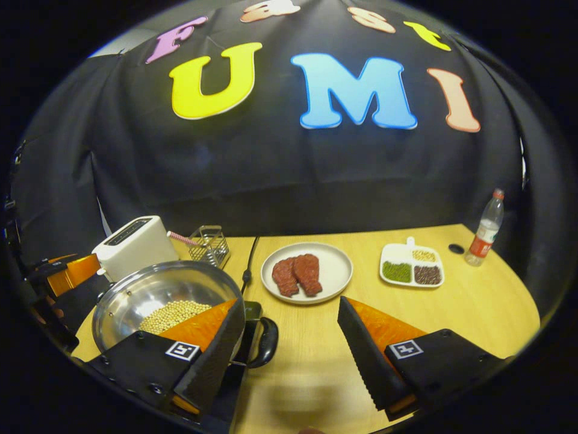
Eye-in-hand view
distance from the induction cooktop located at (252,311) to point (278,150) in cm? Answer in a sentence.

I'd say 45.4 cm.

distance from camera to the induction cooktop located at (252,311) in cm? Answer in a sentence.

It's 26.0 cm away.

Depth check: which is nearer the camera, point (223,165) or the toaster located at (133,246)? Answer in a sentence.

I'd say the toaster located at (133,246).

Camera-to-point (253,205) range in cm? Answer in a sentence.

I'd estimate 59.7 cm.

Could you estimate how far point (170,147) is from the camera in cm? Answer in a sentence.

Point (170,147) sits about 53.2 cm away.

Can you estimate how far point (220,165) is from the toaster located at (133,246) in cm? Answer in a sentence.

The distance is about 36.1 cm.

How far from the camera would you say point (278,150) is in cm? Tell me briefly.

Somewhere near 51.8 cm.

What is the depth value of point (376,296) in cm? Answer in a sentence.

It's roughly 33.1 cm from the lens.

